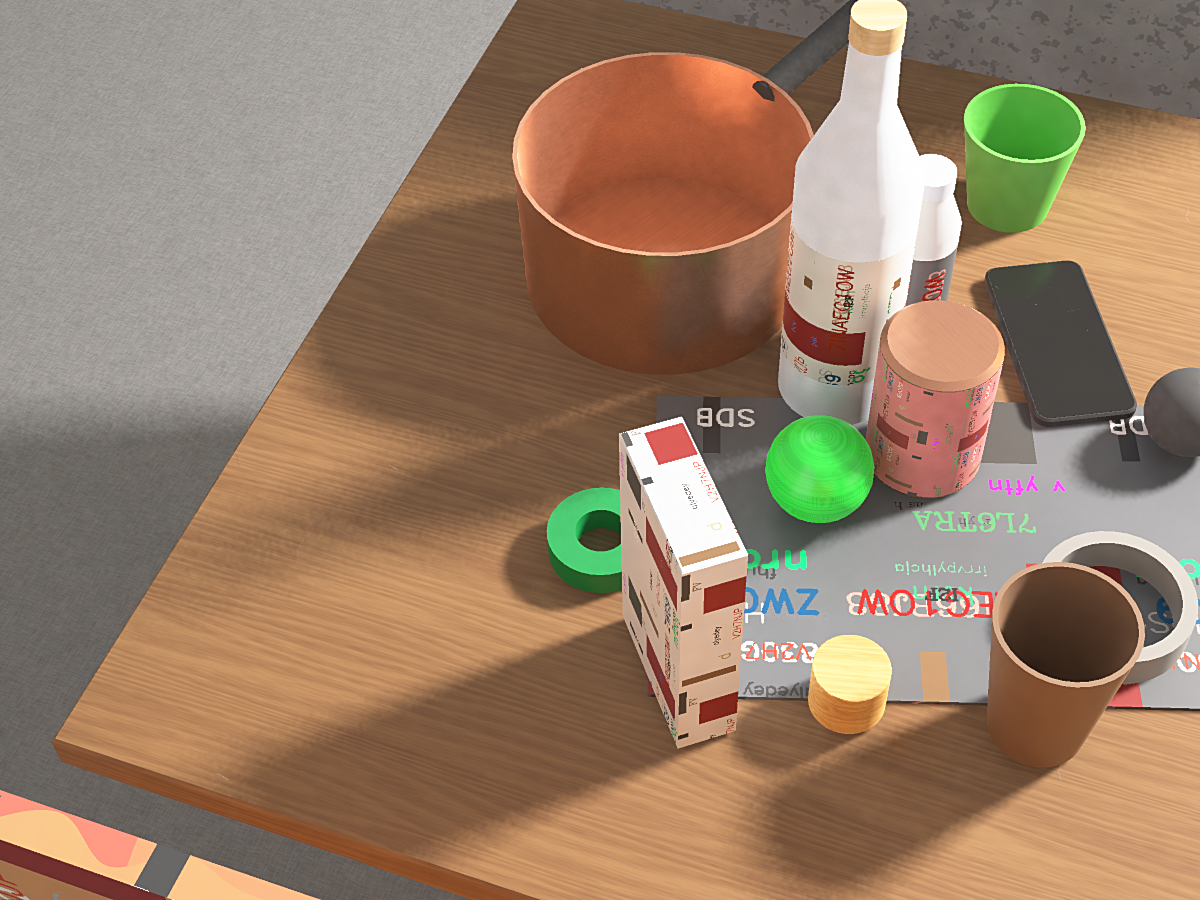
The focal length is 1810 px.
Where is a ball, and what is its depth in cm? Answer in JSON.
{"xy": [819, 469], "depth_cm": 108.7}
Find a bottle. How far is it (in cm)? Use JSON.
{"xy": [851, 228], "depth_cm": 104.9}
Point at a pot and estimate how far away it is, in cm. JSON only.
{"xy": [665, 191], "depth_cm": 132.9}
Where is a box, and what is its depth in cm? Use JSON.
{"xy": [681, 580], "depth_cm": 90.7}
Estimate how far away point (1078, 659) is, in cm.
102.4
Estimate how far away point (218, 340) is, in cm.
221.7
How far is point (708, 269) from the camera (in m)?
1.145
